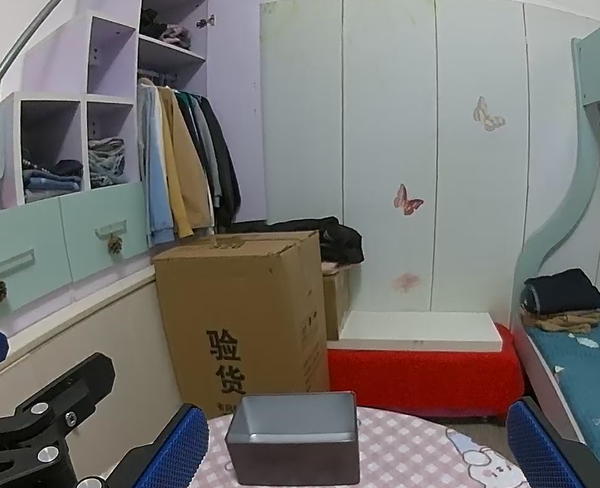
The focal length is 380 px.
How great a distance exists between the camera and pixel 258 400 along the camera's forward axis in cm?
44.9

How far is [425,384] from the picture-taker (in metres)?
1.325

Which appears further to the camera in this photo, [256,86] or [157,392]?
[256,86]

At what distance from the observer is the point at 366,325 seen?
1.565 metres

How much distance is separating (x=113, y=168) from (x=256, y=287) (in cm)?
67.7

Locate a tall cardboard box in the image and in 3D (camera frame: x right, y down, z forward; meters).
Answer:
(246,319), at (-0.153, 0.208, 1.053)

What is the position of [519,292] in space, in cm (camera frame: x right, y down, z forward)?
(96.6, 19.2, 146.9)

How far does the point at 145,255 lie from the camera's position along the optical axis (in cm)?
125.7

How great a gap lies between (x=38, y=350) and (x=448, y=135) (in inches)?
63.41

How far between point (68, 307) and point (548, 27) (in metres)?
2.088

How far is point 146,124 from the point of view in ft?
4.008

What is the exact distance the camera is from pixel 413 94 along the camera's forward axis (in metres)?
1.490

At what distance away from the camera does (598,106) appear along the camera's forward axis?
1.194 metres

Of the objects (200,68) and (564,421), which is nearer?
(564,421)

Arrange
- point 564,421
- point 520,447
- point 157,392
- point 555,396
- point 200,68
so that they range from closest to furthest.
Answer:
point 520,447 → point 564,421 → point 555,396 → point 157,392 → point 200,68

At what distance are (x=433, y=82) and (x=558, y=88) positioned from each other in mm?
564

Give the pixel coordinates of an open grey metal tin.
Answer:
[293,440]

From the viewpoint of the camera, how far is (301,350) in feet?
3.556

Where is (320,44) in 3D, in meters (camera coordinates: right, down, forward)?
(0.061, -0.910, 1.554)
